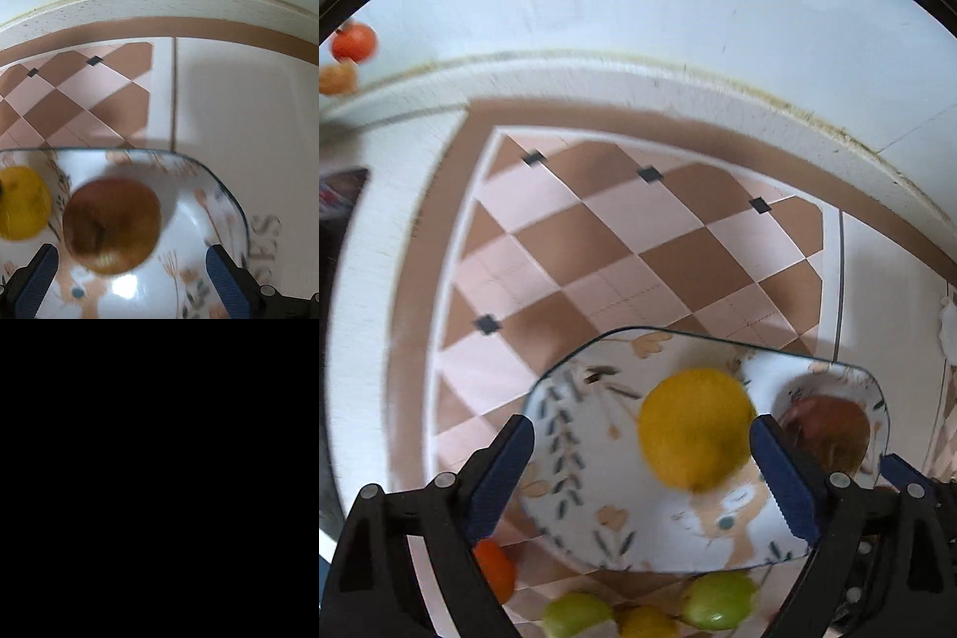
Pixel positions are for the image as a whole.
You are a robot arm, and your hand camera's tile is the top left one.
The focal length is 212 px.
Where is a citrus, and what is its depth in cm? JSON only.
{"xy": [20, 203], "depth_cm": 13.5}
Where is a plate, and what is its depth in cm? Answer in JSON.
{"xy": [228, 197], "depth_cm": 13.4}
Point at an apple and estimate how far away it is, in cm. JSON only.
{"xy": [112, 224], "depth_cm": 11.4}
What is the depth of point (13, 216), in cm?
13.4
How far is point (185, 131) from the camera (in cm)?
17.1
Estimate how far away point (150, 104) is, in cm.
17.9
